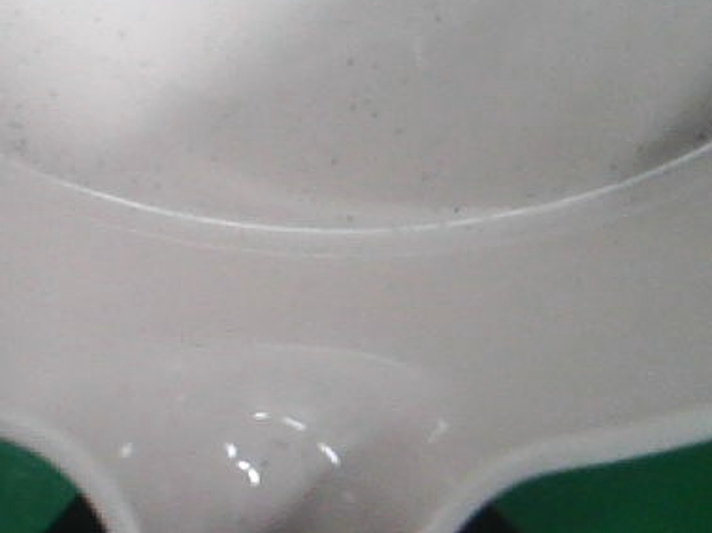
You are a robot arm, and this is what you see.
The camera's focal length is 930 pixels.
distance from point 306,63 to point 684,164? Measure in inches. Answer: Roughly 2.3 in
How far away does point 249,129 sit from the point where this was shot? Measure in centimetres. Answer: Roughly 14.5 cm
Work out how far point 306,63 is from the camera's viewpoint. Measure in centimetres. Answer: Roughly 14.3 cm
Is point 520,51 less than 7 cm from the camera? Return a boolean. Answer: False
